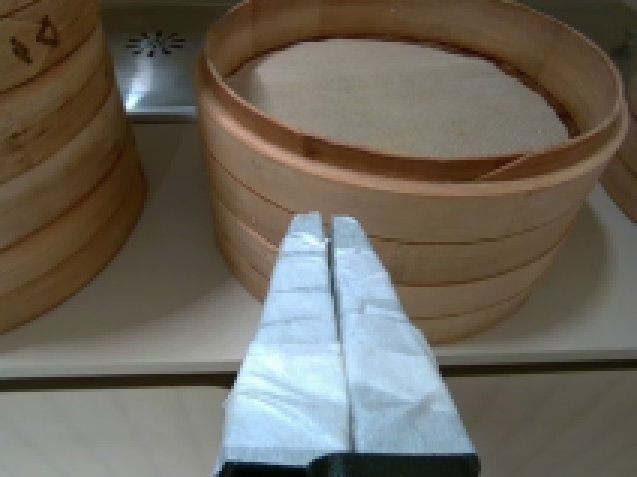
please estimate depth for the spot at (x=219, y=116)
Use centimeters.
approximately 25.6 cm
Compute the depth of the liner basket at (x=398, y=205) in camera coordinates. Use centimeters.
approximately 22.5 cm
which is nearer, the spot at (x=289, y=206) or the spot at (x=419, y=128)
the spot at (x=289, y=206)
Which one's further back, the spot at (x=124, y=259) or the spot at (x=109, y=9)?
the spot at (x=109, y=9)
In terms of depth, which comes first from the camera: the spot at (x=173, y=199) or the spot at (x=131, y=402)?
the spot at (x=131, y=402)
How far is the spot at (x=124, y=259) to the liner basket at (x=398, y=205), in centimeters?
approximately 22.8 cm
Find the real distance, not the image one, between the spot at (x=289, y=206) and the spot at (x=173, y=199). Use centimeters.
approximately 18.1 cm
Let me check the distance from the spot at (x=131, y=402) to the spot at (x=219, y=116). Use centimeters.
approximately 21.3 cm
